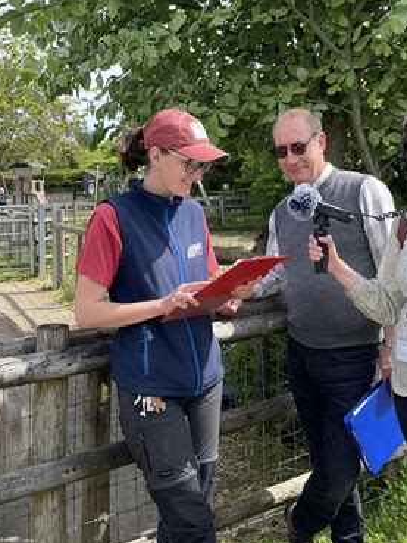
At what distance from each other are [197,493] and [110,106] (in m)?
2.27

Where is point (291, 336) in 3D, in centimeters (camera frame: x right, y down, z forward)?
(39, 28, 329)

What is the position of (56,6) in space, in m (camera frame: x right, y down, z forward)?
(-0.78, -1.41, 3.83)

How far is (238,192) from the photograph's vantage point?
948 inches

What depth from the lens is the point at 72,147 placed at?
112 feet

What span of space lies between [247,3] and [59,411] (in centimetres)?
234

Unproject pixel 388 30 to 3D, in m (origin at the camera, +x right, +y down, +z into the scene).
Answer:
(0.85, -1.10, 3.27)

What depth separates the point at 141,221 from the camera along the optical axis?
2.53 m

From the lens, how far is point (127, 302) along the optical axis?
2542 millimetres

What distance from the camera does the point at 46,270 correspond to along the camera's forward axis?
627 inches

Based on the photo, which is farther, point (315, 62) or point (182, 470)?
point (315, 62)

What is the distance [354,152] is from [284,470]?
2.06 meters

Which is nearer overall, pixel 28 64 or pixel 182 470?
pixel 182 470

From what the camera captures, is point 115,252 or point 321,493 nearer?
point 115,252

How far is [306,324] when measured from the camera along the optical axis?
10.2ft

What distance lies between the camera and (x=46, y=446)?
3.00m

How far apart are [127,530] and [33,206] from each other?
12.4 meters

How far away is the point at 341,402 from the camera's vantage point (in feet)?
10.2

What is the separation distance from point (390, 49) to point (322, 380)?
1.58 meters

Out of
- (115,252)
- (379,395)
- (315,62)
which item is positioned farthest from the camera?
(315,62)

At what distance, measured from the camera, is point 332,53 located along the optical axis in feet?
12.8

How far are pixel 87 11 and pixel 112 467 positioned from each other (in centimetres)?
230

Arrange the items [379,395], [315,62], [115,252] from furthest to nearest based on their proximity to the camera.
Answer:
[315,62], [379,395], [115,252]
